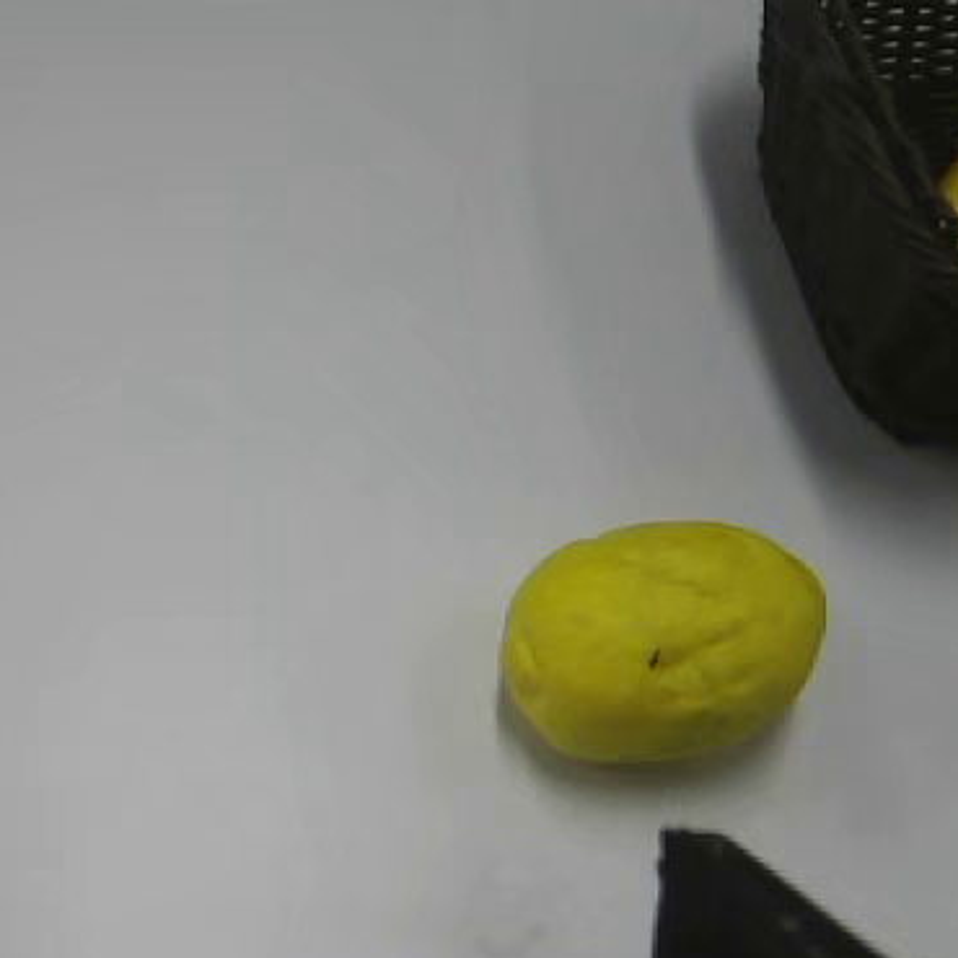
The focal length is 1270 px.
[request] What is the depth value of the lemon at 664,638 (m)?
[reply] 0.313 meters
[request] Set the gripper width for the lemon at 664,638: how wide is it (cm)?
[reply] 8.1 centimeters
